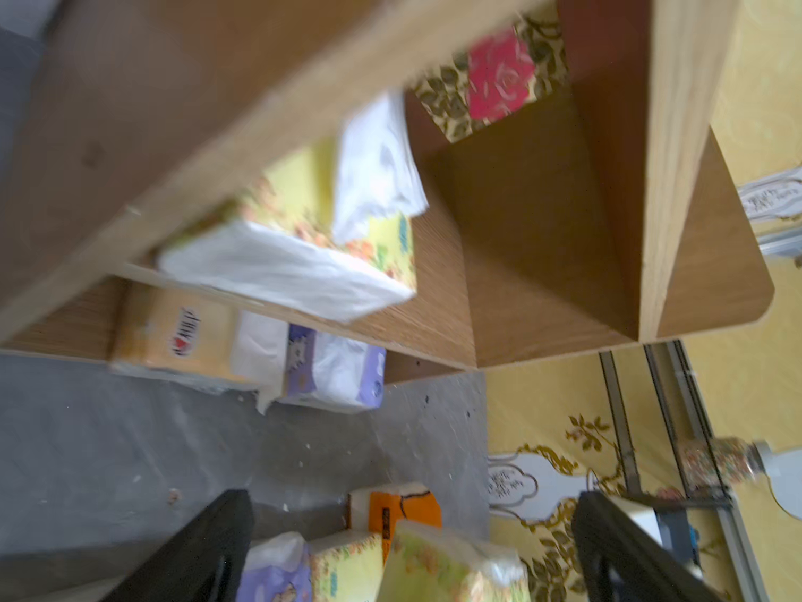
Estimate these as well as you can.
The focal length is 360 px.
Along the gripper's forward direction, how far do the fingertips have left to the cream pack at pixel (171, 336) (cm)? Roughly is fine.
Approximately 12 cm.
What left-right shift would put the TCP in line with the cream pack at pixel (171, 336) (cm)? Roughly is fine.
14 cm left.
